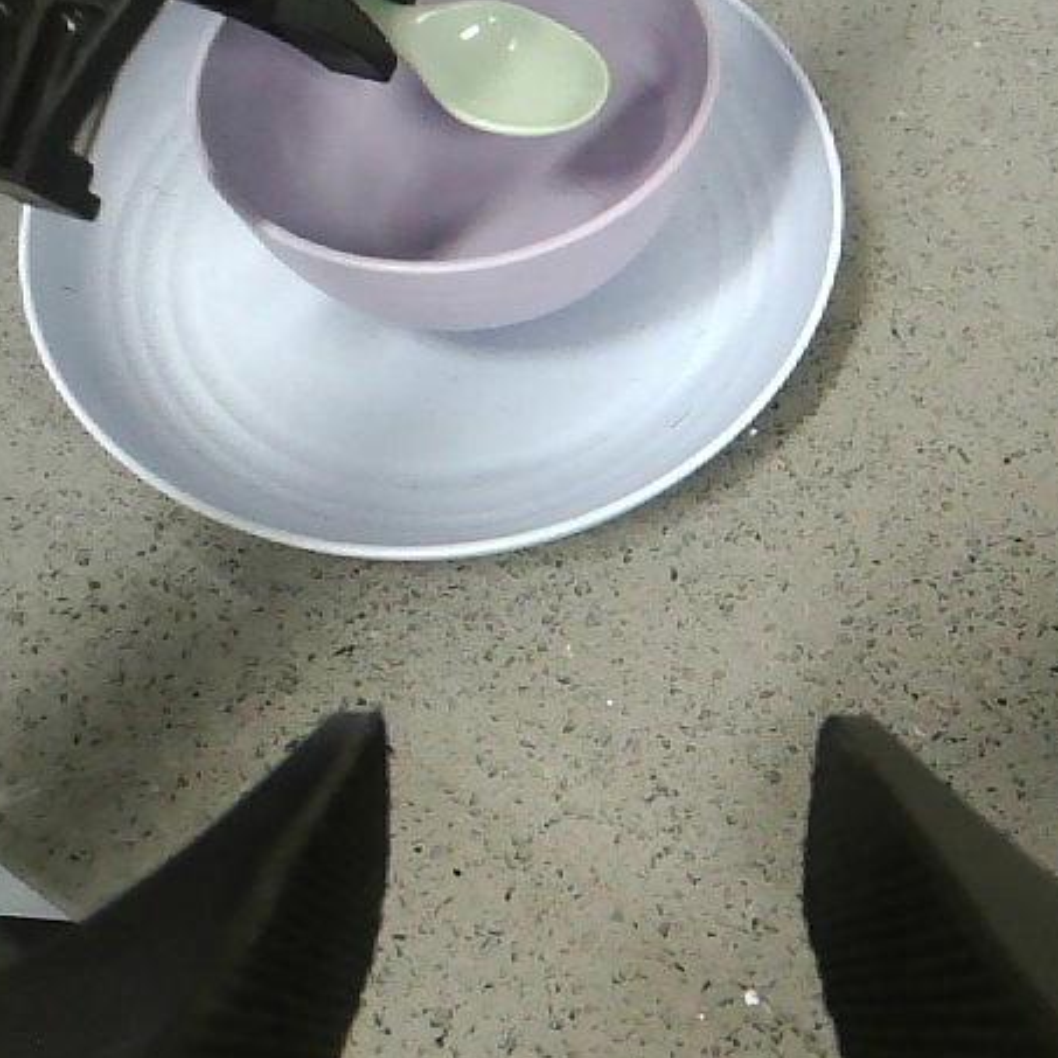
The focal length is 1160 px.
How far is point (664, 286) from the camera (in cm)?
32.4
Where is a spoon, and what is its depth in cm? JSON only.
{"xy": [505, 68], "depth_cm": 31.5}
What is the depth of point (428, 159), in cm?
33.9
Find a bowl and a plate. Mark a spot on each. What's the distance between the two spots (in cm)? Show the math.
Bowl: at (433, 220), depth ≈ 33.2 cm
Plate: at (309, 423), depth ≈ 30.3 cm
Gap in the image plane ≈ 6.6 cm
Depth gap = 33.2 - 30.3 = 2.9 cm
Distance = √(gap in the image plane² + depth gap²) = √(6.6² + 2.9²) = 7.2 cm
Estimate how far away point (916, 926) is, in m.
0.09
